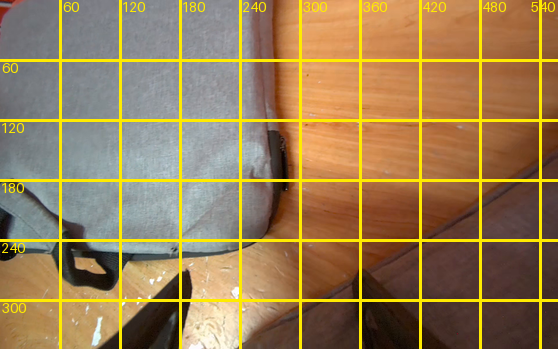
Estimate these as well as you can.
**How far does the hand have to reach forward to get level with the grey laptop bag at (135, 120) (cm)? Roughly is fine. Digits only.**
8

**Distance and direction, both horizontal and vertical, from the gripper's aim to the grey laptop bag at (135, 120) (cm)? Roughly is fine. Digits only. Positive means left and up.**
11, 5

